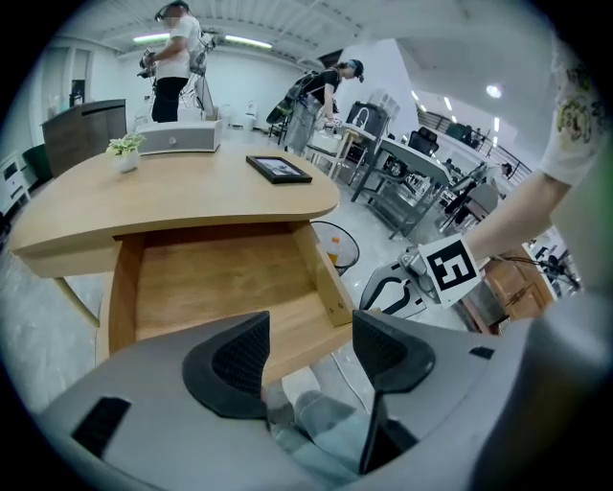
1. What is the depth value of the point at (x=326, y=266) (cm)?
25.1 cm.
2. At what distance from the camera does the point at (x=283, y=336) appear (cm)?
21.0 cm.
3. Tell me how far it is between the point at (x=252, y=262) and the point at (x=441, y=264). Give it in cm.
30.2 cm.
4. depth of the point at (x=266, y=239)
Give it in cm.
30.6 cm.
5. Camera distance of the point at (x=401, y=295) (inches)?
31.3 in.
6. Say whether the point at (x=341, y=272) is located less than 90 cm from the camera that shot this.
Yep.
